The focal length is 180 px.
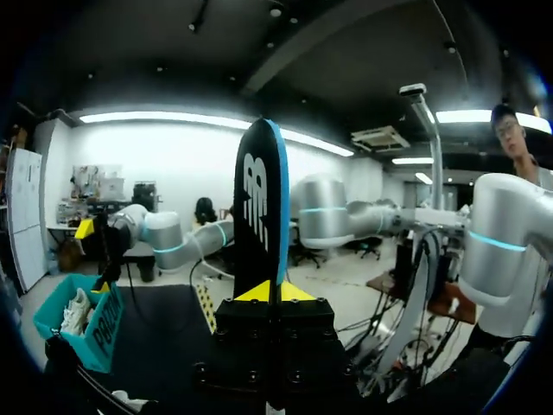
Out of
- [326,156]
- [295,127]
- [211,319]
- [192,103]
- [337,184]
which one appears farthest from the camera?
[326,156]

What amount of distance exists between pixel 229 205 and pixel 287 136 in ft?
5.832

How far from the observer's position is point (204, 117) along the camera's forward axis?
2.494m

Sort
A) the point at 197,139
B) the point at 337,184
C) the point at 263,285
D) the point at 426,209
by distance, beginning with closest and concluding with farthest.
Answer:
the point at 263,285
the point at 337,184
the point at 426,209
the point at 197,139

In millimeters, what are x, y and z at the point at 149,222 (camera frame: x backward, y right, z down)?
(-404, -344, 26)

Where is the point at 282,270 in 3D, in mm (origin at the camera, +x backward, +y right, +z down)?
(-113, 3, 37)

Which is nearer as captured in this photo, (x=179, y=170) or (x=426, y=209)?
(x=426, y=209)

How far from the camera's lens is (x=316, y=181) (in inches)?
16.20

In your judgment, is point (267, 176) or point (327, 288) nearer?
point (267, 176)

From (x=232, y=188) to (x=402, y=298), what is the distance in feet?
10.050

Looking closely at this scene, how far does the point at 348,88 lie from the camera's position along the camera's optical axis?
2.484 meters

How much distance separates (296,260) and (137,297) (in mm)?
3084

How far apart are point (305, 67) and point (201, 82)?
1.759 meters

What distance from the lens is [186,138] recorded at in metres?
2.709

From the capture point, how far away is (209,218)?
9.281ft

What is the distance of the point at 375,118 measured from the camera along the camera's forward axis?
3.229 m

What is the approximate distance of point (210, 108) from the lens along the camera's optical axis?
252.6cm

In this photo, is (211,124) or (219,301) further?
(211,124)

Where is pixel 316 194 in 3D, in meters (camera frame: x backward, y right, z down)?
(-0.408, 0.089, -0.041)

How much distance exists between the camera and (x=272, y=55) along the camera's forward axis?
1.566 meters

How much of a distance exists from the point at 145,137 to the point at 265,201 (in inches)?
133.74

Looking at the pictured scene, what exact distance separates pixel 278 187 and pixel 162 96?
10.935 feet

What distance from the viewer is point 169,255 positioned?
421 mm
